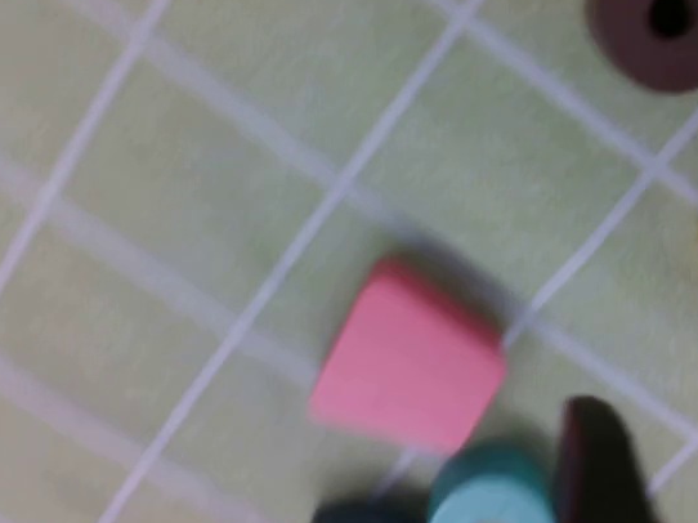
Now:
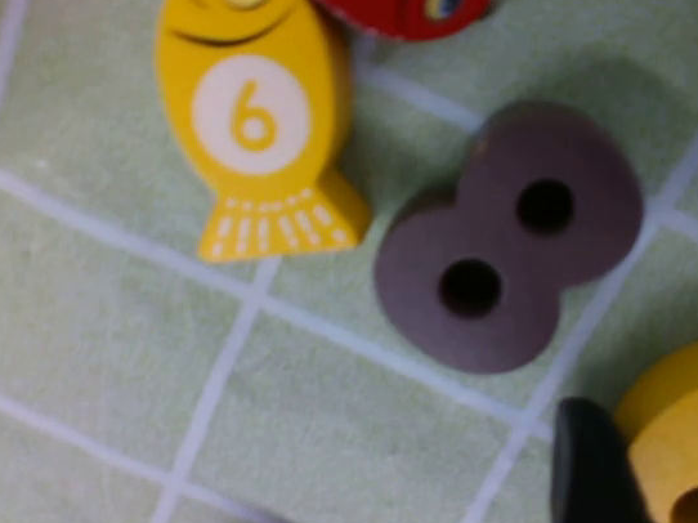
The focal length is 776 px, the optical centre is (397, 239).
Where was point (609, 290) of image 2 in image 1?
out of view
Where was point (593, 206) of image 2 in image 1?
out of view
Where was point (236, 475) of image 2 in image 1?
[398, 183]
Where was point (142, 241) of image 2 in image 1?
out of view
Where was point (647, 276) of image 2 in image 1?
out of view
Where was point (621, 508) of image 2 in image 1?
on the gripper
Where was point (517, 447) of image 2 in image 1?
[643, 188]
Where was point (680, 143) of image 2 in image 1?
out of view
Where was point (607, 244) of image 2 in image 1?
out of view
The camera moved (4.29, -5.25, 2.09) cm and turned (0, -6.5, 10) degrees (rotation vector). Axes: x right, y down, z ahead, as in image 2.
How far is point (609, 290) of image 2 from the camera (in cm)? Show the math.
Match in image 1: out of view, so can't triangulate
Depth by eye ≈ 11.4 cm
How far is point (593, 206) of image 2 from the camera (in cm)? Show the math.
Match in image 1: out of view, so can't triangulate
Depth by eye ≈ 9.8 cm
